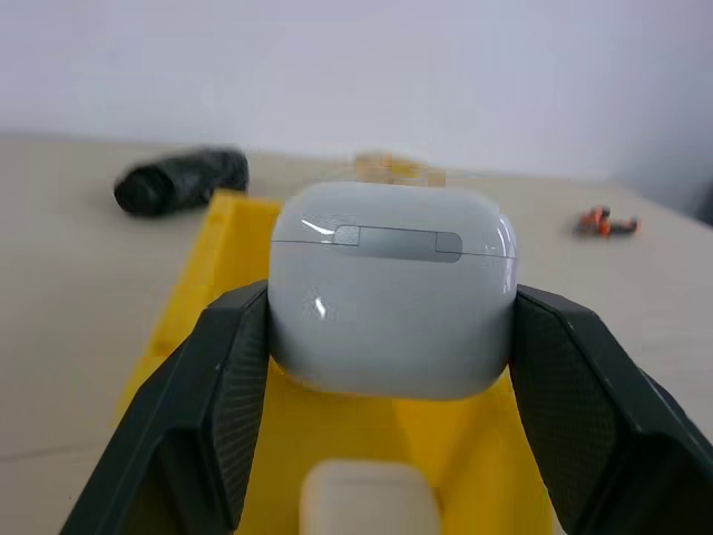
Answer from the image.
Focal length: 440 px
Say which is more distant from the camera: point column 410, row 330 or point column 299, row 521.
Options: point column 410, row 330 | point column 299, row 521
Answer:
point column 299, row 521
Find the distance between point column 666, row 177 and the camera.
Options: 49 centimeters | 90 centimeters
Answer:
90 centimeters
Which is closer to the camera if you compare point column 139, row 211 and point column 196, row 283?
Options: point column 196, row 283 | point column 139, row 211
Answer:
point column 196, row 283
